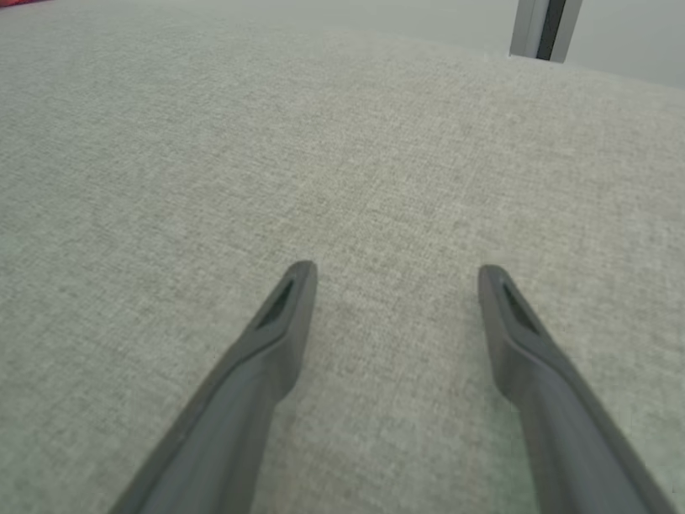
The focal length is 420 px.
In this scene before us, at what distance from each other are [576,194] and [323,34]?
0.206 metres

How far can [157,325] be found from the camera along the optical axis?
115 mm

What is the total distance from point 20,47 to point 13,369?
26.8cm

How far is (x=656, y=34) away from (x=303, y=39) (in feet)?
1.400

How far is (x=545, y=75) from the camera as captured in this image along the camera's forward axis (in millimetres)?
209

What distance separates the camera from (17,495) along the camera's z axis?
0.091 m

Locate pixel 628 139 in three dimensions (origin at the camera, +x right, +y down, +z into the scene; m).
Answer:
(0.122, -0.051, 0.160)

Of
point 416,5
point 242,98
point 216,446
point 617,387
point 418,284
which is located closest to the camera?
point 216,446

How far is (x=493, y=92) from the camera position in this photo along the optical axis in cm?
19.5

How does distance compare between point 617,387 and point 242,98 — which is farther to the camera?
point 242,98

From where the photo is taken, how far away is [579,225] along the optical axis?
0.125 m

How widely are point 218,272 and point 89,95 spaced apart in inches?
5.94

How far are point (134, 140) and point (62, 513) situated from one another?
5.49 inches

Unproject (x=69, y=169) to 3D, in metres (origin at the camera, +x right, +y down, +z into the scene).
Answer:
(-0.104, -0.034, 0.170)

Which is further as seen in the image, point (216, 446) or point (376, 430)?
point (376, 430)

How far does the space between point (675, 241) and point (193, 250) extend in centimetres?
15.1

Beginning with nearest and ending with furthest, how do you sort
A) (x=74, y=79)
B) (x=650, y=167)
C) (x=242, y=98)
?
1. (x=650, y=167)
2. (x=242, y=98)
3. (x=74, y=79)

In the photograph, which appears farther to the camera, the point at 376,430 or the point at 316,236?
the point at 316,236

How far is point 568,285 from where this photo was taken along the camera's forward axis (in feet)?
0.360

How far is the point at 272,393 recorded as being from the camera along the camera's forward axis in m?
0.081

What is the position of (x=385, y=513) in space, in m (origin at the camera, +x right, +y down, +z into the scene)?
(0.008, 0.050, 0.079)

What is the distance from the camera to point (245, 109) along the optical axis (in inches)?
7.62

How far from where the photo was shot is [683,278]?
107mm
